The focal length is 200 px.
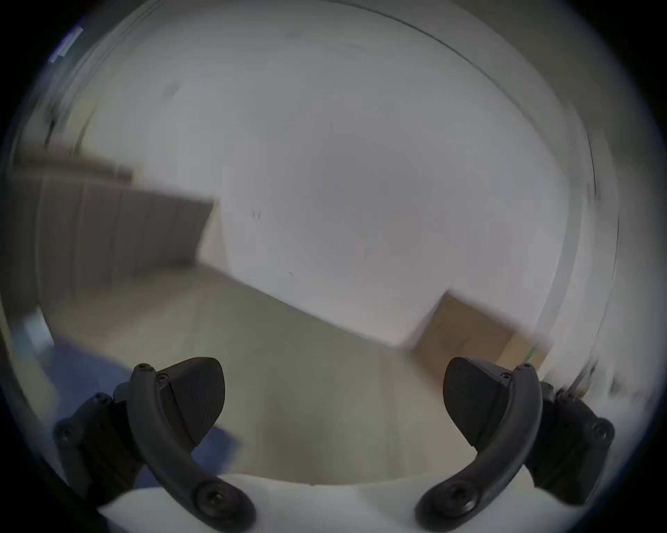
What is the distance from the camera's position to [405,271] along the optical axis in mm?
1107

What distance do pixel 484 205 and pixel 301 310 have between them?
4.509 feet

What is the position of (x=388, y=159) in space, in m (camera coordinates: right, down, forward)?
(0.312, -0.620, 1.000)

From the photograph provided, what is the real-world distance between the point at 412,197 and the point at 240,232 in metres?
1.01

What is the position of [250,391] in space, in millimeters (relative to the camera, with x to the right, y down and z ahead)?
(-226, 339, 438)

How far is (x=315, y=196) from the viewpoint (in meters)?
1.03

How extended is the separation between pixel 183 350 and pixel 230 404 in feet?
0.77

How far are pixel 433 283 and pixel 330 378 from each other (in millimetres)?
854

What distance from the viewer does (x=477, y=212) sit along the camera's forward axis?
1042 mm

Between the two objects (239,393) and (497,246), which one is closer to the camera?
(239,393)

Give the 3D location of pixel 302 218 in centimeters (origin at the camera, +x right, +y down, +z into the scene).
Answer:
(-16.9, -26.9, 104.5)

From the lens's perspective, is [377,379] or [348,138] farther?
[348,138]

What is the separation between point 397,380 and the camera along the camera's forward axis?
719 mm

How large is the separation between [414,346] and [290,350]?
2.877 feet

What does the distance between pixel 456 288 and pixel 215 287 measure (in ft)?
4.81

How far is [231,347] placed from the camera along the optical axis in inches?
22.76

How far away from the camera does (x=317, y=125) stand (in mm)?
954

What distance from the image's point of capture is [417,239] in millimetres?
1079

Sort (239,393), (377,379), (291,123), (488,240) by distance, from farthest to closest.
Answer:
(488,240) > (291,123) > (377,379) > (239,393)

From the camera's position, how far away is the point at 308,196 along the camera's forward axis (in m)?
1.03

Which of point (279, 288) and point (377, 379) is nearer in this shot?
point (377, 379)

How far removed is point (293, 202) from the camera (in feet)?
3.38

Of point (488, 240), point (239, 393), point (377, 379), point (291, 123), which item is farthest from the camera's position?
point (488, 240)
